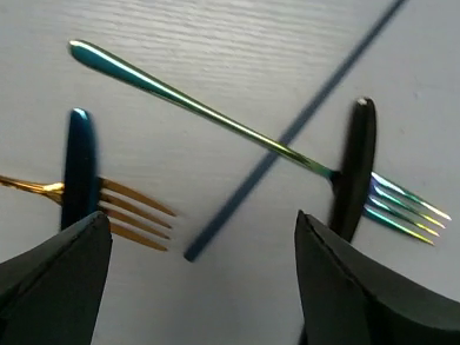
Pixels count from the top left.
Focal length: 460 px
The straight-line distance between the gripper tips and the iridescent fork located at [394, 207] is 14.4cm.
